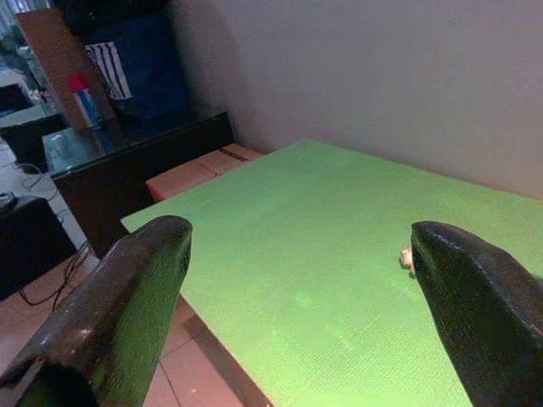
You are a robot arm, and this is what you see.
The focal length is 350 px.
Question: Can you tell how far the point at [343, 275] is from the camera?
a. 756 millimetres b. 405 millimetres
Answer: b.

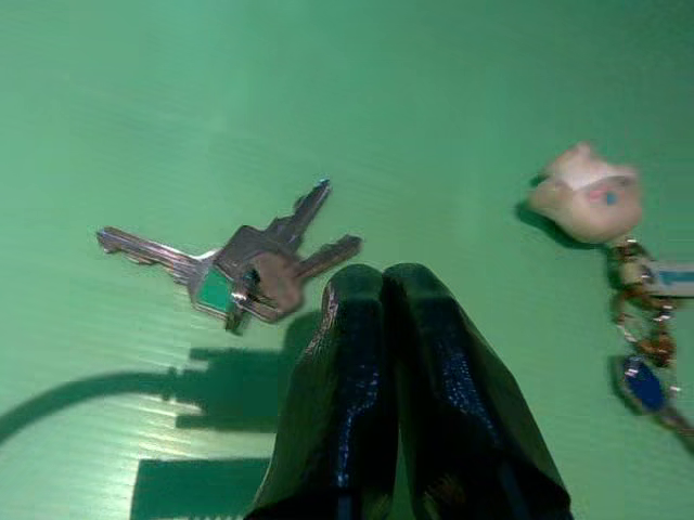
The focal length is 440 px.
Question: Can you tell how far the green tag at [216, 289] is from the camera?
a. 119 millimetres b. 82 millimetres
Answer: a.

